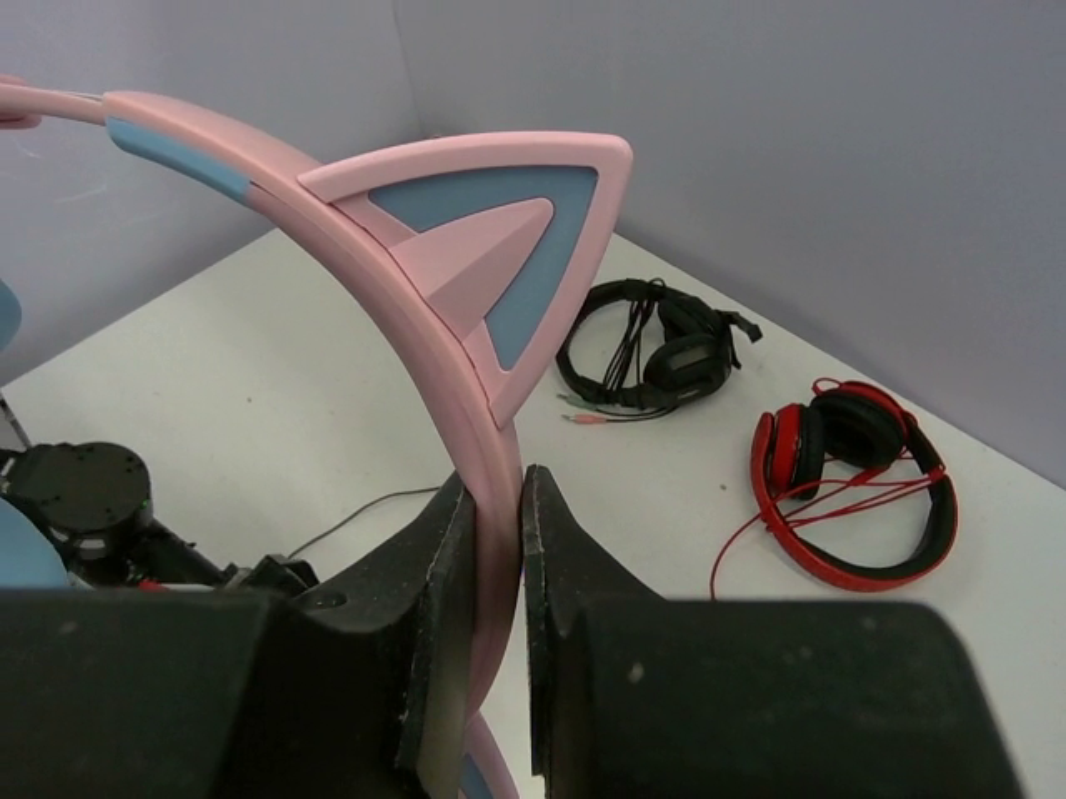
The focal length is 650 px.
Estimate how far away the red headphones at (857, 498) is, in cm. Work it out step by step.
True span ~ 17.0 cm
Edges: (801, 405), (907, 582)
Span in the image = sqrt((907 - 801)**2 + (582 - 405)**2) = 206 px
Depth = focal length * true span / span in the image = 650 * 17.0 / 206 = 53.6 cm
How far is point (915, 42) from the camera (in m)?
0.486
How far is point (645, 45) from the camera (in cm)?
66.3
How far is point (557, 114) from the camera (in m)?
0.819
